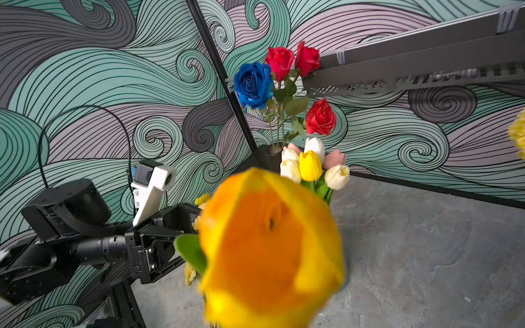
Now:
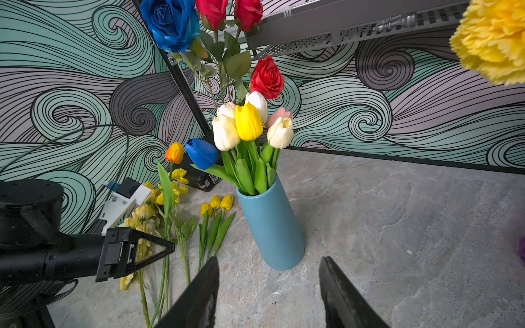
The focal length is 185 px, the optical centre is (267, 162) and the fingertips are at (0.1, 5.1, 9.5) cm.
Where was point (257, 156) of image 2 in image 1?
[314, 193]
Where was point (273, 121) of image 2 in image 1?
[331, 164]
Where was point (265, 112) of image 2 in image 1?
[322, 154]
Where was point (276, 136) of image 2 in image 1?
[334, 181]
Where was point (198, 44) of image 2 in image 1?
[272, 101]
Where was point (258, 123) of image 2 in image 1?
[319, 168]
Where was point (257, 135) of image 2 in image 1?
[317, 178]
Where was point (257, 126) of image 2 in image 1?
[318, 171]
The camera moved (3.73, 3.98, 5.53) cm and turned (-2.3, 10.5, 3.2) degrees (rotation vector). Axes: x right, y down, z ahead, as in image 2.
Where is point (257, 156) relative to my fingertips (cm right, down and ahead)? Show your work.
Same point in image 1: (314, 193)
Lens distortion: small, but non-square pixels can throw off triangulation
Depth ≈ 25.8 cm
Right of the camera ≈ -1.3 cm
Down from the camera ≈ -0.7 cm
From the fingertips = (right, down, depth) - fingertips = (-1.3, -0.7, 25.8) - (0.1, 5.1, 9.5) = (-1.4, -5.8, 16.3) cm
Is that point where the fingertips would close? no
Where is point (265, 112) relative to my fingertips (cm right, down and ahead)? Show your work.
Same point in image 1: (322, 154)
Lens distortion: small, but non-square pixels can throw off triangulation
Depth ≈ 26.2 cm
Right of the camera ≈ -0.3 cm
Down from the camera ≈ -6.6 cm
From the fingertips = (right, down, depth) - fingertips = (-0.3, -6.6, 26.2) - (0.1, 5.1, 9.5) = (-0.4, -11.7, 16.7) cm
Is that point where the fingertips would close? no
